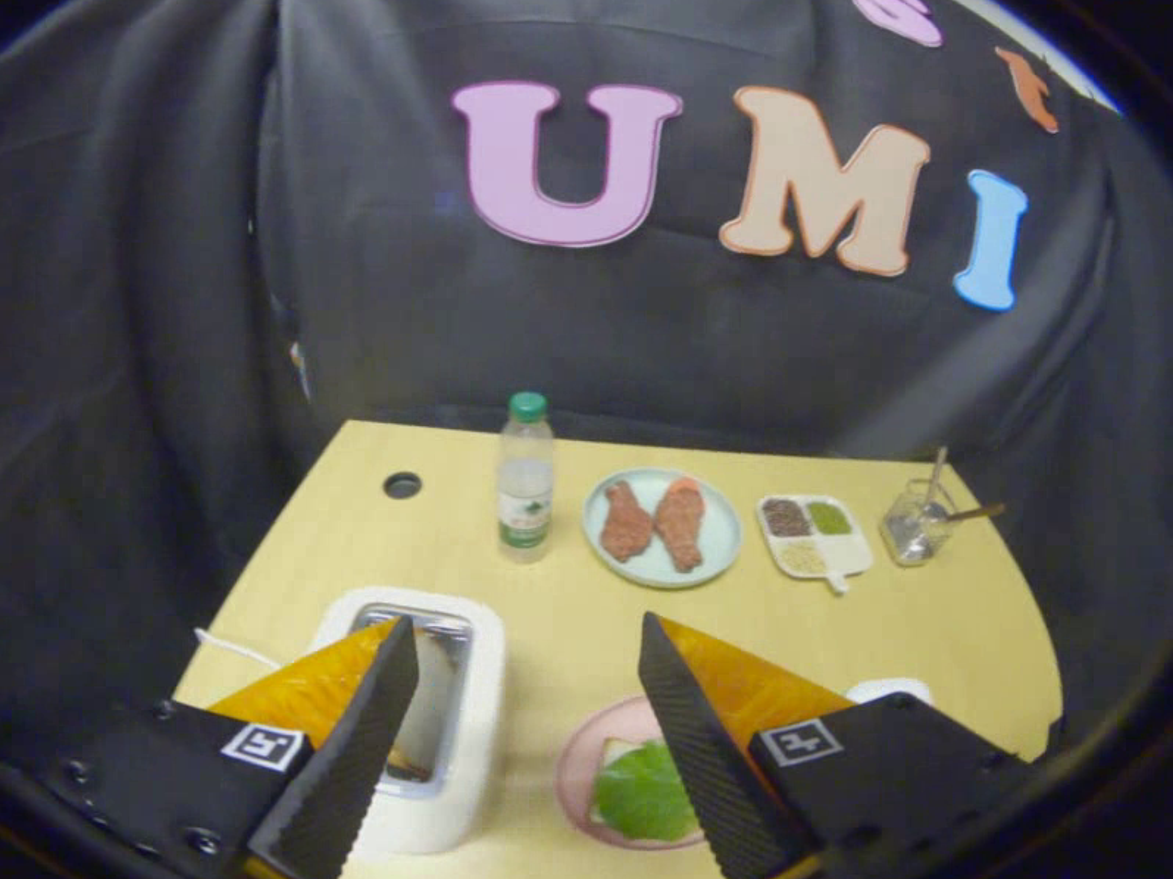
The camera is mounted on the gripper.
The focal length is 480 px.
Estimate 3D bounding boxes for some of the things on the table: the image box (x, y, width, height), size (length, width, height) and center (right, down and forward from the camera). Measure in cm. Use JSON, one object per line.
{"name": "plastic bottle", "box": [497, 392, 57, 171], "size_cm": [4.9, 3.7, 23.0], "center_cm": [-6.1, 6.7, 48.7]}

